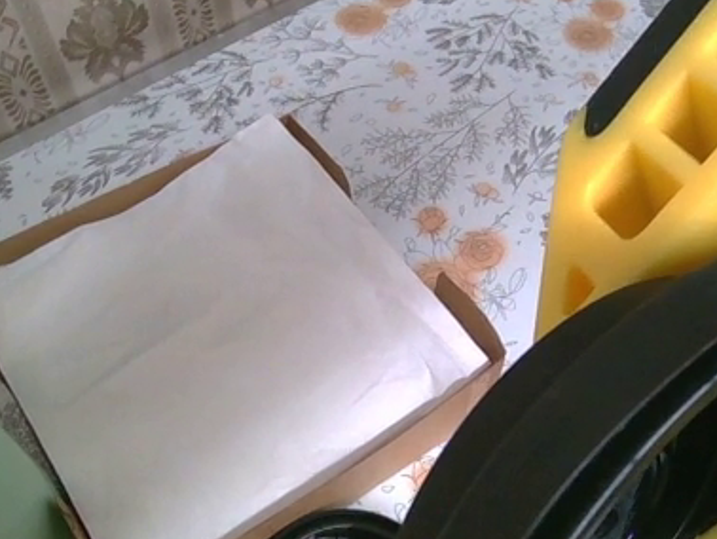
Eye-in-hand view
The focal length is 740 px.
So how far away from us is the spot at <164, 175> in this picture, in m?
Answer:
0.434 m.
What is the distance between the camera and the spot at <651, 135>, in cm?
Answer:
9.3 cm.
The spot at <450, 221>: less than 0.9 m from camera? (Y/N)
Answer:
Y.
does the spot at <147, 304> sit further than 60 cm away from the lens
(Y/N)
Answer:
N.
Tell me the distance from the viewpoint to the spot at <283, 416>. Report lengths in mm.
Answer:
350 mm.
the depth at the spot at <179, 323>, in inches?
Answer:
15.2 in.
